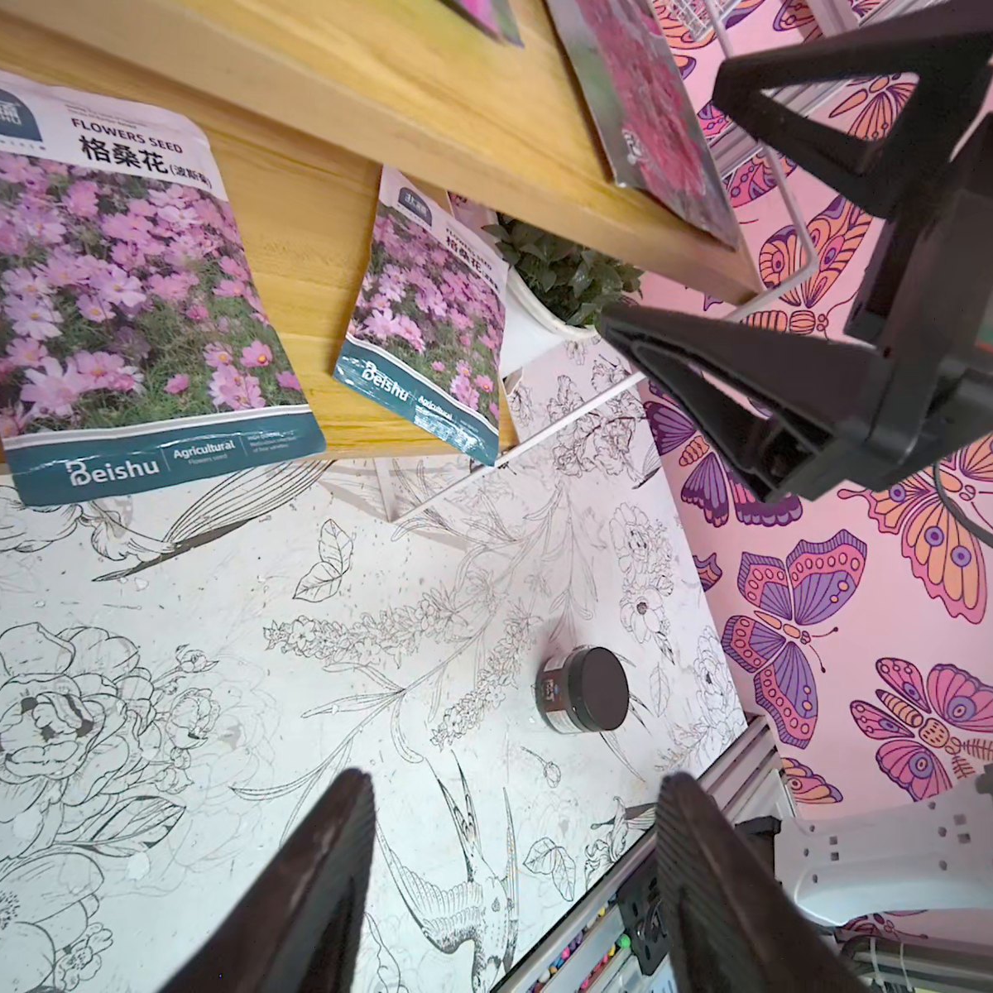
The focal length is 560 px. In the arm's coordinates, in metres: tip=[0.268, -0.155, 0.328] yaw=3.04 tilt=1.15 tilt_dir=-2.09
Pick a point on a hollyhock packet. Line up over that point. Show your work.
Hollyhock packet: pixel (147, 390)
Where the gripper would land: (122, 816)
Error right in the picture ≈ -0.065 m (measured in the arm's xy plane; from this camera angle, the point appears right of the landing spot)
Error up in the picture ≈ 0.133 m
Picture right, in the arm's axes = (cos(yaw), sin(yaw)) = (cos(3.04), sin(3.04)) = (-0.995, 0.101)
Picture up, in the arm's axes = (-sin(yaw), cos(yaw)) = (-0.101, -0.995)
Move = error right × picture right + error up × picture up = -0.065 × (-0.995, 0.101) + 0.133 × (-0.101, -0.995) = (0.051, -0.139) m
New position = tip + move = (0.268, -0.155) + (0.051, -0.139) = (0.319, -0.294) m
Distance to move = √(0.051² + (-0.139)²) = 0.148 m
Lined up before the move (within 0.02 m)? 0.148 ≥ 0.02, so no
